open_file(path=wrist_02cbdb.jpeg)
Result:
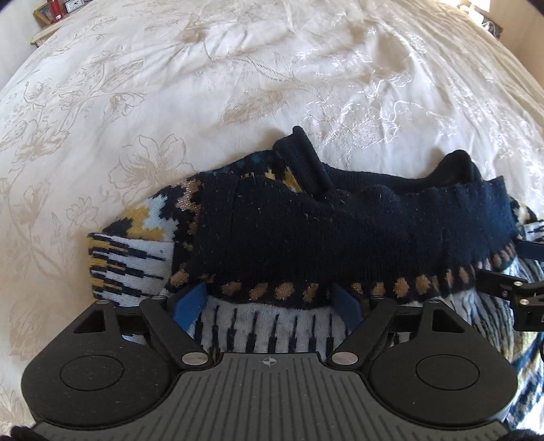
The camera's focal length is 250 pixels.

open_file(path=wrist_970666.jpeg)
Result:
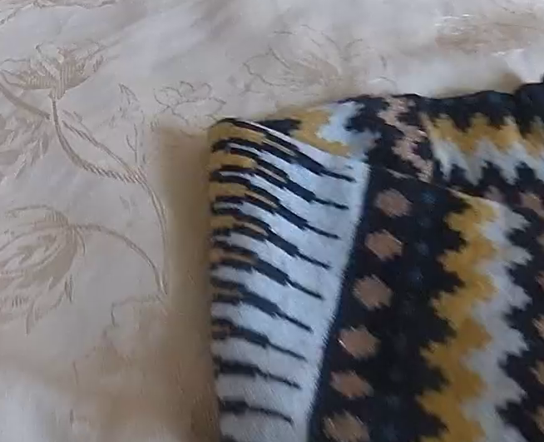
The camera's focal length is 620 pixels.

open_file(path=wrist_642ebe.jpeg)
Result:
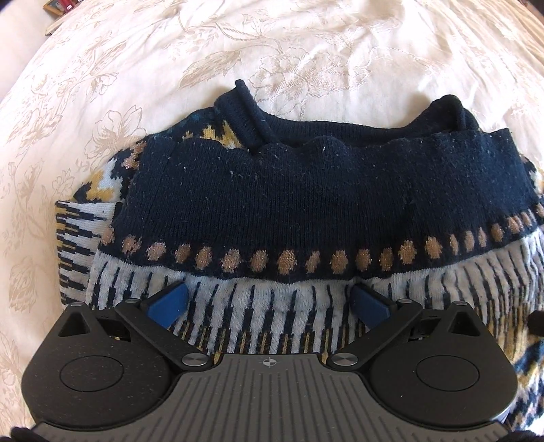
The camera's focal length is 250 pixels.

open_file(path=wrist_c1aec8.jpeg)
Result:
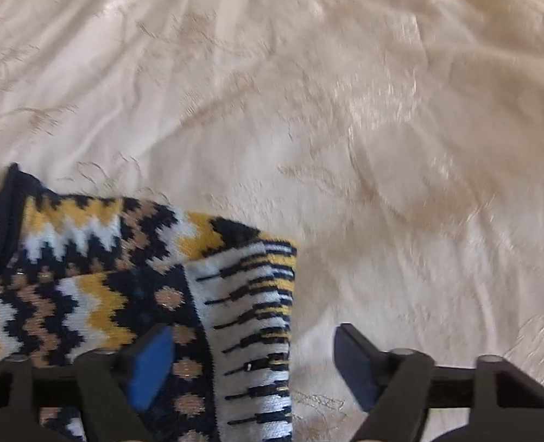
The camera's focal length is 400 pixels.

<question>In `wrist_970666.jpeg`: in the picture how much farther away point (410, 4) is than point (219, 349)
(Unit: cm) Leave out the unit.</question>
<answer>13.6</answer>
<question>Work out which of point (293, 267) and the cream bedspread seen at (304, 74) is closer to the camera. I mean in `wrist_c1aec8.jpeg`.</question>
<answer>point (293, 267)</answer>
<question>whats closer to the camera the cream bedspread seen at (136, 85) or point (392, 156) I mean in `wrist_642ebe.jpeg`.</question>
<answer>point (392, 156)</answer>
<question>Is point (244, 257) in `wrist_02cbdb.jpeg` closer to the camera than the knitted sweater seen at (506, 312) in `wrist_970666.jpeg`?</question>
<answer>yes</answer>
